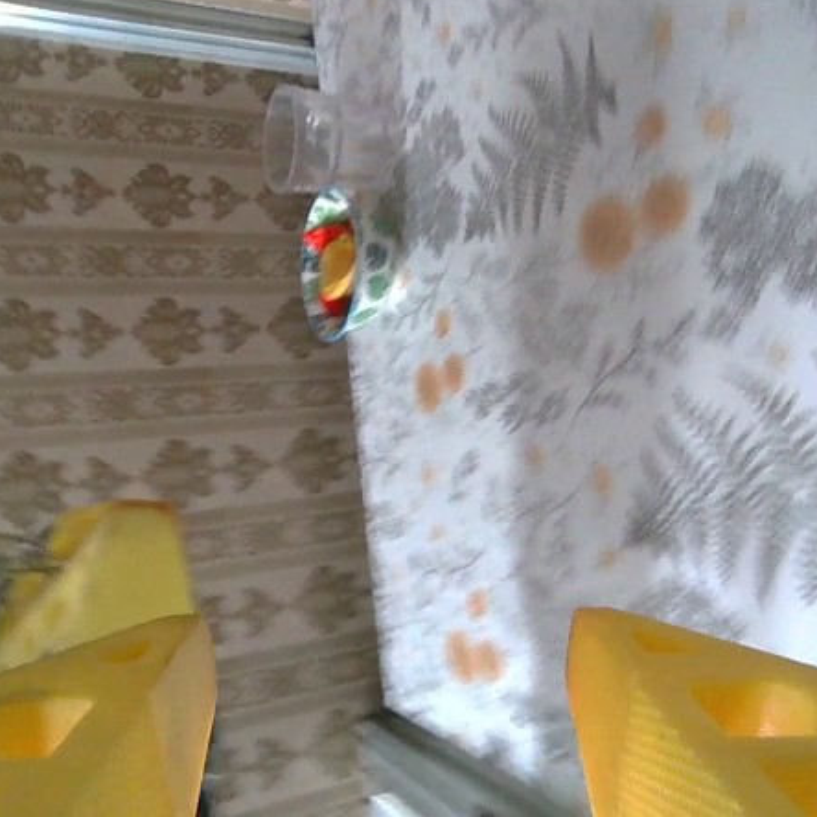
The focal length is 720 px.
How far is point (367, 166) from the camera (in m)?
0.577
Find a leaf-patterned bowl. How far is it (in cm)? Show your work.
Location: (374, 236)
Edges: (337, 339), (356, 206)
Apparent size = √((356 − 337)² + (339 − 206)²) = 134 px
True size ≈ 11.0 cm
Distance = focal length × true size ÷ apparent size = 720 × 11.0 ÷ 134 = 59.1 cm
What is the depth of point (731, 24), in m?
0.302
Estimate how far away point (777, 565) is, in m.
0.296
